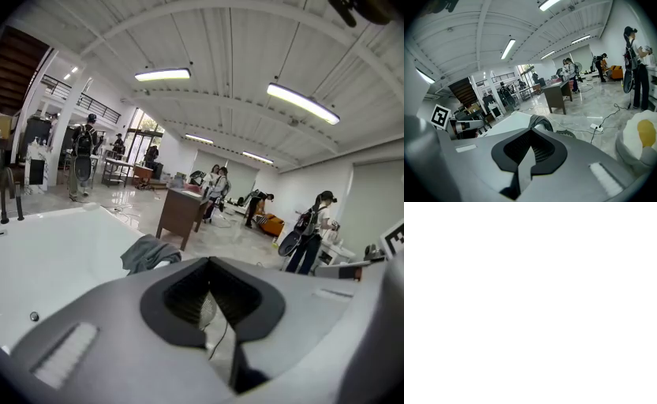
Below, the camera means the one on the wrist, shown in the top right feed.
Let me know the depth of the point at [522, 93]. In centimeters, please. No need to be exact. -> 439
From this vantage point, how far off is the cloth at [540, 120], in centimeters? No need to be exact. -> 64
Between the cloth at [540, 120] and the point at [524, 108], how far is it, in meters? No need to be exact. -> 2.26
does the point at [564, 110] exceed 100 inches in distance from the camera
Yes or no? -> No.
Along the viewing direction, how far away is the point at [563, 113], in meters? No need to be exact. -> 1.40
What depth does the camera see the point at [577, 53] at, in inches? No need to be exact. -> 125
